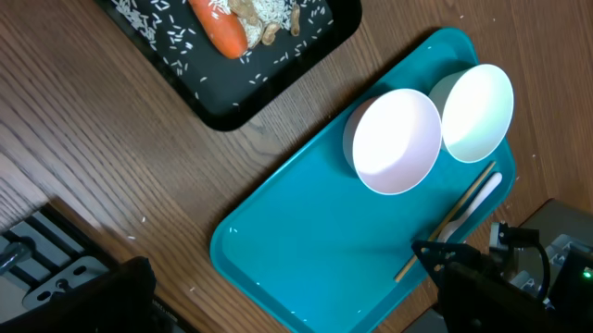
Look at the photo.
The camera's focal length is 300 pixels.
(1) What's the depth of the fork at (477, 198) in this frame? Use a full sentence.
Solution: From the lens, the fork at (477, 198) is about 18.4 inches away.
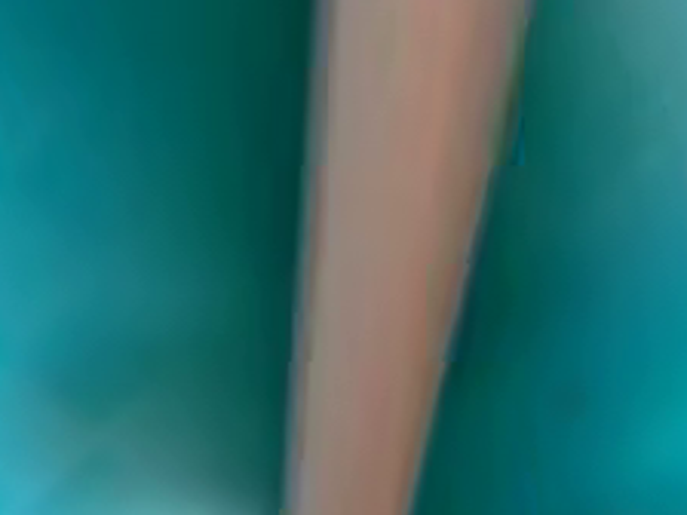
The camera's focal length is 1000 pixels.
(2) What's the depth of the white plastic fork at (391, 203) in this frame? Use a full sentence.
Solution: From the lens, the white plastic fork at (391, 203) is about 3.6 inches away.
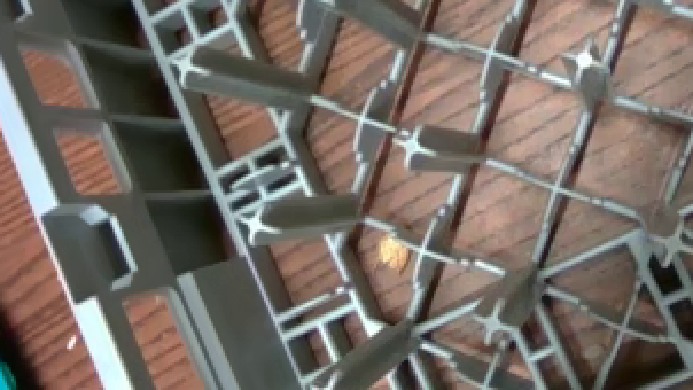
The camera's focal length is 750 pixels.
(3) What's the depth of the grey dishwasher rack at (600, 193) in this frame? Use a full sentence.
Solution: From the lens, the grey dishwasher rack at (600, 193) is about 10.6 inches away.
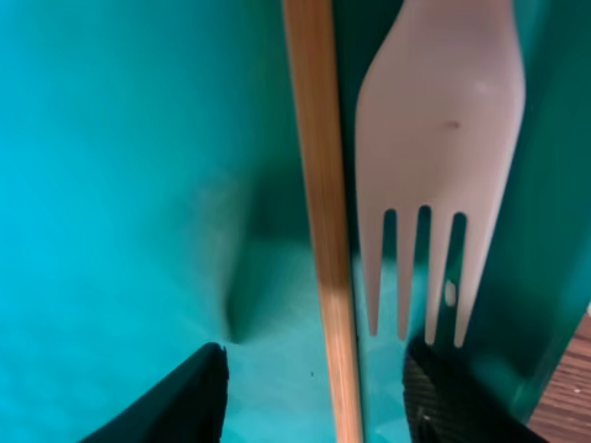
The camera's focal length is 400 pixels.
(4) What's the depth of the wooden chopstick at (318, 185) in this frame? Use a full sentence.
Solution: From the lens, the wooden chopstick at (318, 185) is about 2.9 inches away.
